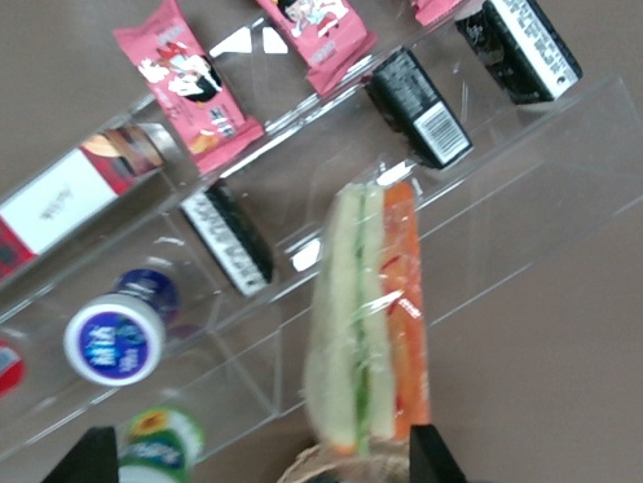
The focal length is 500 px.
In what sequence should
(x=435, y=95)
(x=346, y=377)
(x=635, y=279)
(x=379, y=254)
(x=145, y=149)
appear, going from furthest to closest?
(x=635, y=279), (x=145, y=149), (x=435, y=95), (x=379, y=254), (x=346, y=377)

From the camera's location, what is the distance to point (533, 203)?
0.460 m

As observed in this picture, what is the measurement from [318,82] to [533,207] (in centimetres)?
22.8

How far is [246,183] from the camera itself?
442 millimetres

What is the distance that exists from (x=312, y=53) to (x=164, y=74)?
109mm

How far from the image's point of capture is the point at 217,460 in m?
0.487

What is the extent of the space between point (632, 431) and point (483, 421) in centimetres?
15.5

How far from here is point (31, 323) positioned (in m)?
0.442

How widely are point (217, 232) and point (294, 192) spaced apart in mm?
144

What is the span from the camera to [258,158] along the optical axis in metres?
0.437

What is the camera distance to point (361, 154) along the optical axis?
44.1 centimetres

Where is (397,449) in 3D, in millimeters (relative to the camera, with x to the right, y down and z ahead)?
(69, 190, 449)

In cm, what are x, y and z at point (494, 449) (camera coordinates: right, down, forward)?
(17.8, 21.5, 51.1)

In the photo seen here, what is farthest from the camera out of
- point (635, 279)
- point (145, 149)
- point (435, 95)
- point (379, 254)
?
point (635, 279)

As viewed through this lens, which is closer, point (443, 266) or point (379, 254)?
point (379, 254)

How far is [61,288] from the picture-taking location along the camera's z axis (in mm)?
435

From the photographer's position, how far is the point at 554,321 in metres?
0.485

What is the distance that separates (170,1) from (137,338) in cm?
24.1

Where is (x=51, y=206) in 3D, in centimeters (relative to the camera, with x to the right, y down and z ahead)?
(-18.5, -2.4, 33.2)

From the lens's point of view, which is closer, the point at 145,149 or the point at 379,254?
the point at 379,254

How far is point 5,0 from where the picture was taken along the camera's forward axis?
401 millimetres

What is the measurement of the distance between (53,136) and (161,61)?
13.9cm

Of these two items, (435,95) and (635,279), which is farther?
(635,279)
